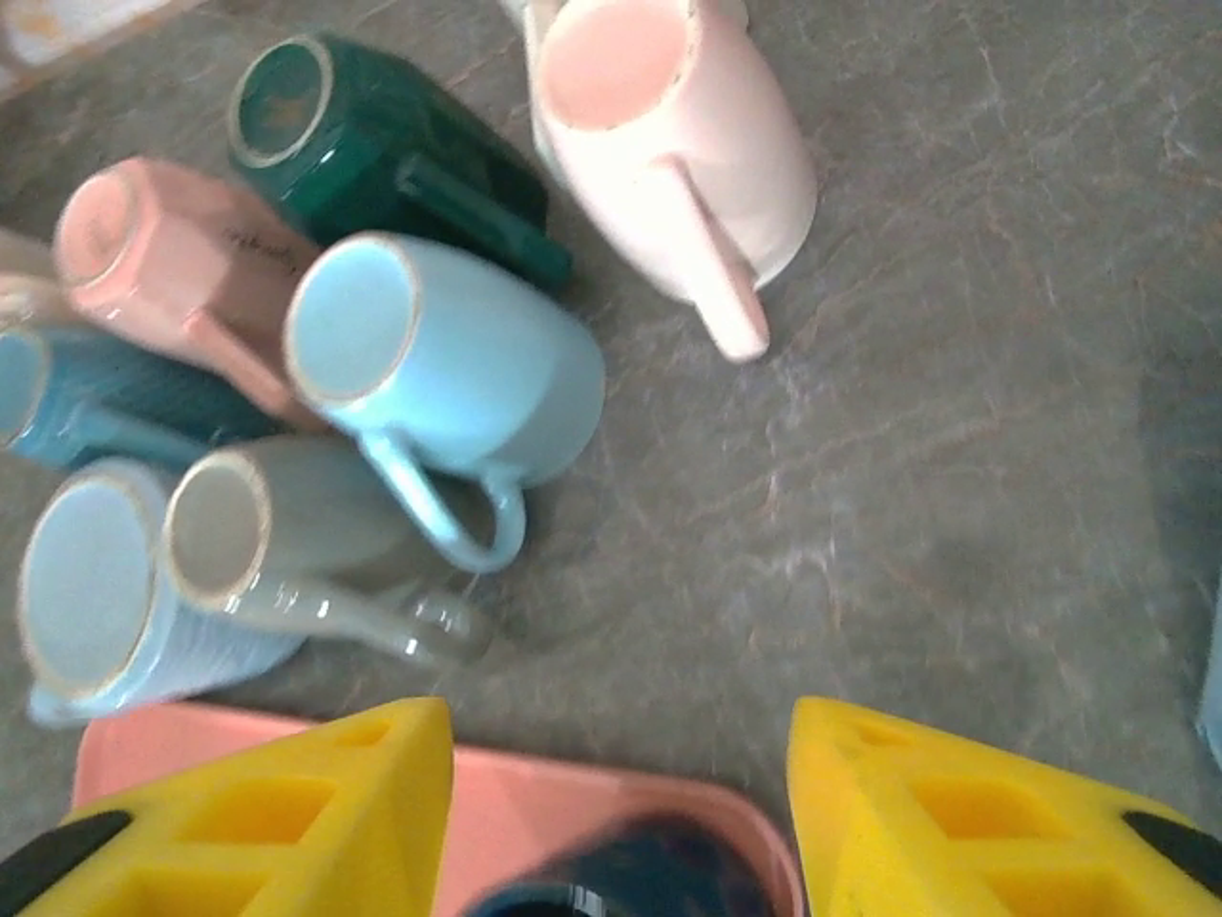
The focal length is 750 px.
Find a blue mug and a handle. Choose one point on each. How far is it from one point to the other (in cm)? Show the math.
Blue mug: at (422, 348), depth ≈ 22.7 cm
Handle: at (545, 262), depth ≈ 28.8 cm
Difference across the image ≈ 5.2 cm
Depth difference = 28.8 − 22.7 = 6.1 cm
Total distance = √(difference across the image² + depth difference²) = √(5.2² + 6.1²) = 8.0 cm
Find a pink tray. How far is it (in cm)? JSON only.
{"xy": [520, 810], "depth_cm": 29.7}
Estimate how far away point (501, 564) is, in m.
0.292
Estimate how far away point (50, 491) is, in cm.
46.2
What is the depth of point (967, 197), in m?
0.264
